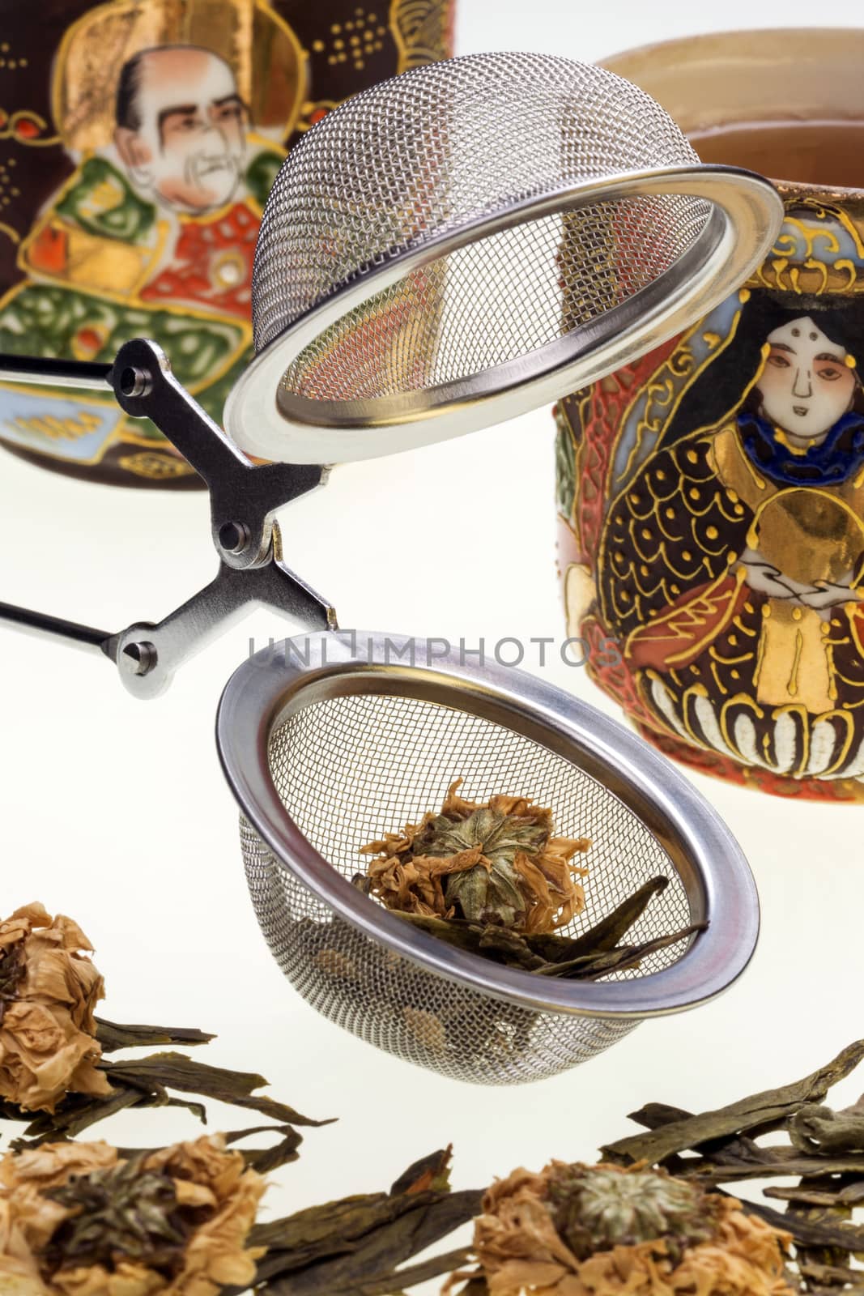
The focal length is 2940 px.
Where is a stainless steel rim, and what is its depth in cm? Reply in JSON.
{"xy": [533, 373], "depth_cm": 26.5}
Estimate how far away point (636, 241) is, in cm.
26.2
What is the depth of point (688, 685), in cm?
26.9
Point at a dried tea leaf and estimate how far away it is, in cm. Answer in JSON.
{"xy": [529, 945], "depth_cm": 24.9}
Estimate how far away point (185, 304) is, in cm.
31.0
